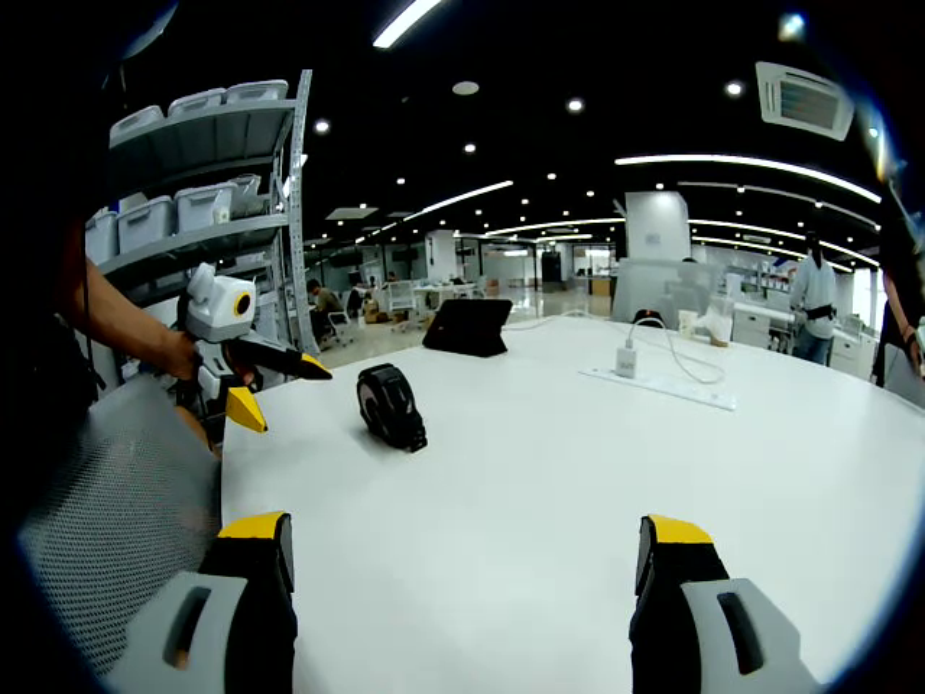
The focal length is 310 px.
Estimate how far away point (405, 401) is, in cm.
33.1
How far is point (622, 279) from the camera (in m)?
1.159
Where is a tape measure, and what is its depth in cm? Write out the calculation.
Location: (390, 405)
Opposite edges: (373, 367), (404, 448)
Apparent size = sqrt((404 - 373)^2 + (448 - 367)^2) = 87 px
Physical size: about 9.8 cm
Depth = focal length * physical size / apparent size = 310 * 9.8 / 87 = 34.9 cm
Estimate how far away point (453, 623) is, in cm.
13.5
